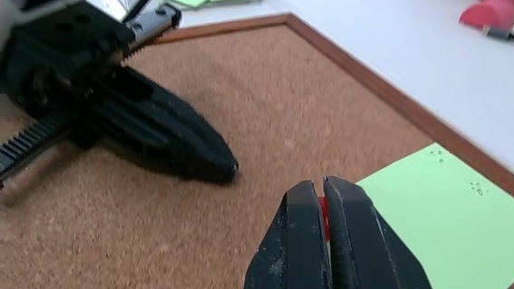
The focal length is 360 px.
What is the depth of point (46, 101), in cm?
16.6
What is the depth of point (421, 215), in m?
0.133
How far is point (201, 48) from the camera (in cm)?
27.4
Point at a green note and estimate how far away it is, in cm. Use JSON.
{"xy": [474, 238], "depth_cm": 13.0}
